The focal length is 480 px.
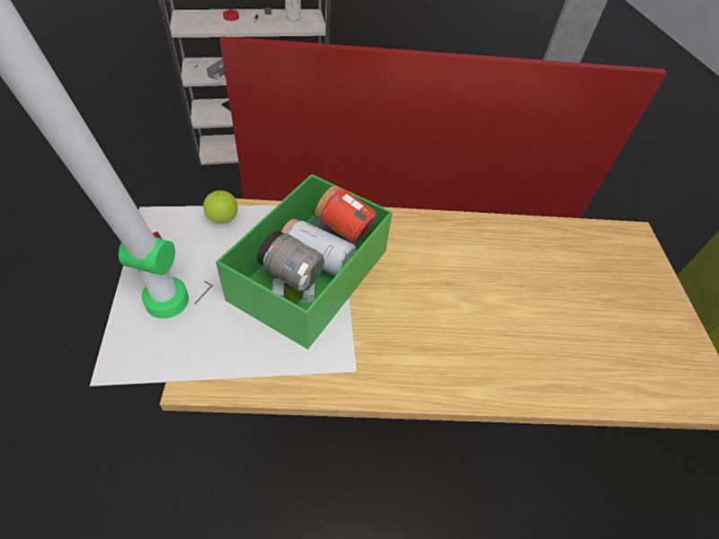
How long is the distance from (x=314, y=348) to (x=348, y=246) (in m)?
0.207

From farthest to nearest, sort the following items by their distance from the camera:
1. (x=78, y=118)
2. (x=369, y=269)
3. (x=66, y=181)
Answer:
(x=66, y=181) → (x=369, y=269) → (x=78, y=118)

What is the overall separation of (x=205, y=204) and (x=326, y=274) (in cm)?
30.8

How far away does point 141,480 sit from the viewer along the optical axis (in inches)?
59.16

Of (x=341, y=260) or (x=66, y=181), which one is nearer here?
(x=341, y=260)

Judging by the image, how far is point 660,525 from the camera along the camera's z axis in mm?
1527

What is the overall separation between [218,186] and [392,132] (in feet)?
4.408

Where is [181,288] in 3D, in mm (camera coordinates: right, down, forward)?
(-343, 37, 918)

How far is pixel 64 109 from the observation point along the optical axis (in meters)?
0.542

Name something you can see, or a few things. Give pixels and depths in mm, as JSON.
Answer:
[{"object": "cube", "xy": [291, 293], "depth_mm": 897}, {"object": "jar", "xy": [345, 214], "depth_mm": 919}]

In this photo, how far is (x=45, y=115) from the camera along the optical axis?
53.3 cm

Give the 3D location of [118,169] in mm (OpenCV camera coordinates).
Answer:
(-1218, -506, 2413)

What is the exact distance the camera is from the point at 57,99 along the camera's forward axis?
530mm

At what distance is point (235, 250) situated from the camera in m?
0.891

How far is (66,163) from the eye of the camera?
60.1cm

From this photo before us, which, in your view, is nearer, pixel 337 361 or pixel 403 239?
pixel 337 361

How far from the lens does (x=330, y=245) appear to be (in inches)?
36.92

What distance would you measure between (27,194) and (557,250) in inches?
92.54
